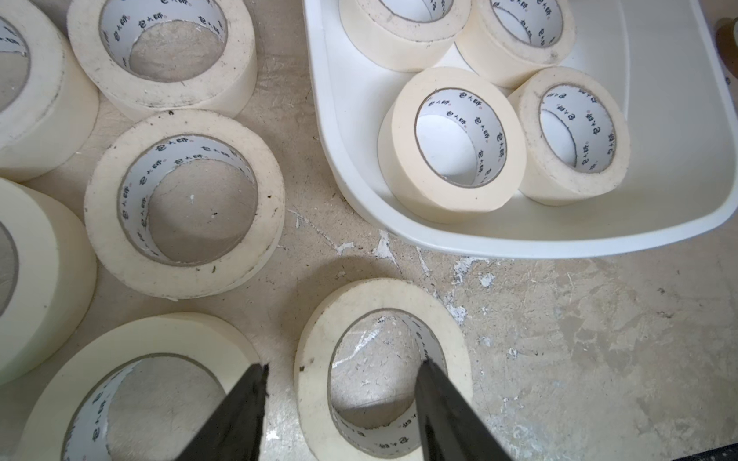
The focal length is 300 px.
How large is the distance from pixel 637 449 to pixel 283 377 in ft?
1.006

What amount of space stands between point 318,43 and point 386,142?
88 mm

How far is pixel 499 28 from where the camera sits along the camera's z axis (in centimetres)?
26.5

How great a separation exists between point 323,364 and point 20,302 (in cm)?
16.5

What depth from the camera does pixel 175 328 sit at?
0.162m

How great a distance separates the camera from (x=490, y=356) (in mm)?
254

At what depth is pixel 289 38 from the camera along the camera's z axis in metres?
0.249

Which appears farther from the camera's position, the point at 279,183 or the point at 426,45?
the point at 426,45

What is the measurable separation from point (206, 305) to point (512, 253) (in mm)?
196

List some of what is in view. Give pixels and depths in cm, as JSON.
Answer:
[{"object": "loose roll", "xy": [380, 303], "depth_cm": 19.6}]

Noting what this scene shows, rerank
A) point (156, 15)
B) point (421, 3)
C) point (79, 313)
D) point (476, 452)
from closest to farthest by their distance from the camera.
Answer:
point (476, 452) → point (79, 313) → point (156, 15) → point (421, 3)

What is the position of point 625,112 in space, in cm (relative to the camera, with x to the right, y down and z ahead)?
(24.0, -10.6, 29.2)

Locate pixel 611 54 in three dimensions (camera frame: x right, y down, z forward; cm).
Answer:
(23.7, -16.3, 30.1)

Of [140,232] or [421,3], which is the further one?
[421,3]

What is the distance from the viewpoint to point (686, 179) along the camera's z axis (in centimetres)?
24.9

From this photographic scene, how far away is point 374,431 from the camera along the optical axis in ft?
0.702

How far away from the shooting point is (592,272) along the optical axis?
299 mm

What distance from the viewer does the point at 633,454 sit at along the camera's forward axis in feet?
0.912
